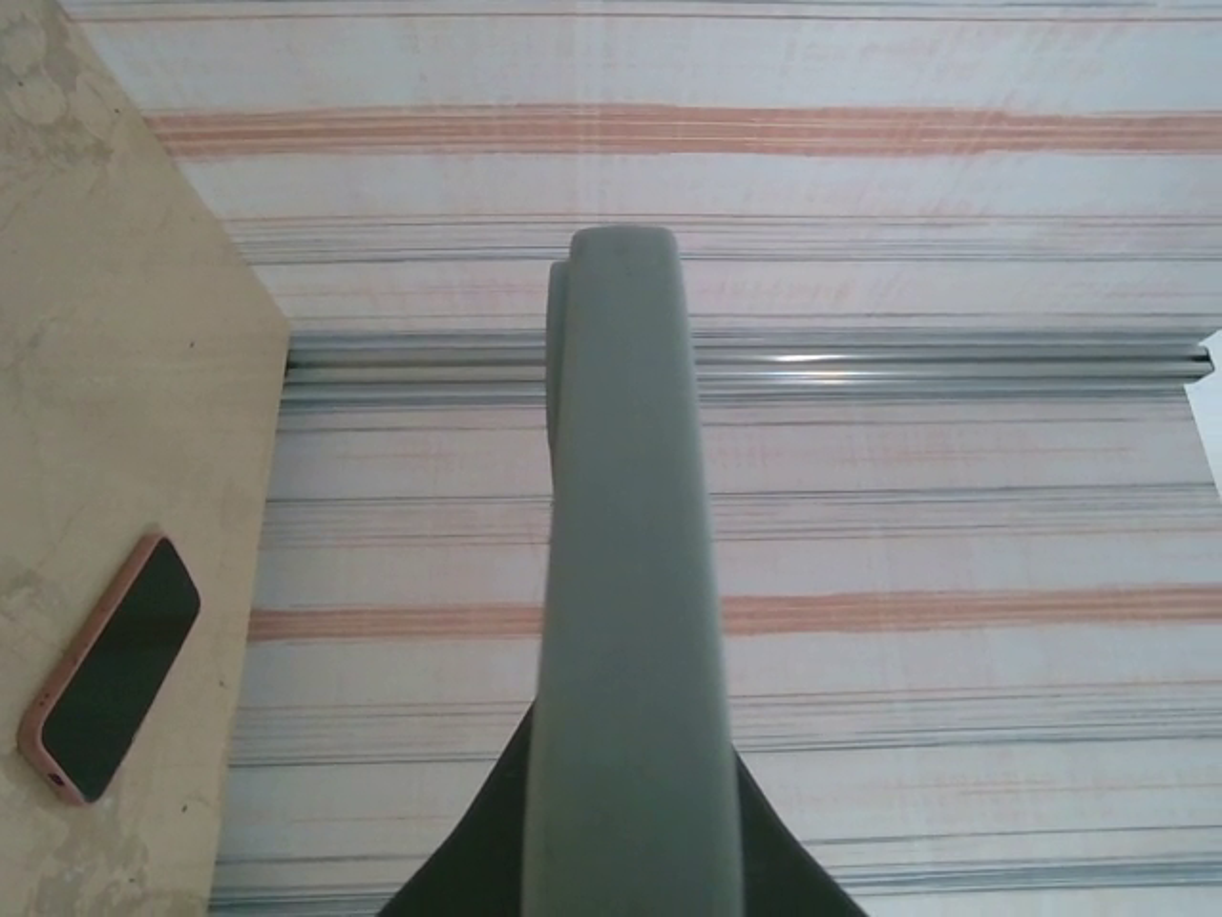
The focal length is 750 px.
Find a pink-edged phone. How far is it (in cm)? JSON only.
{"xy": [83, 721], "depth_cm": 39.2}
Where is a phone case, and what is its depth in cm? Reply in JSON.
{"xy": [31, 746], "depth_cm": 36.1}
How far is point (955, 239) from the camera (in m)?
0.614
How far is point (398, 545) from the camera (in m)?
0.709
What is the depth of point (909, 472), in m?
0.756
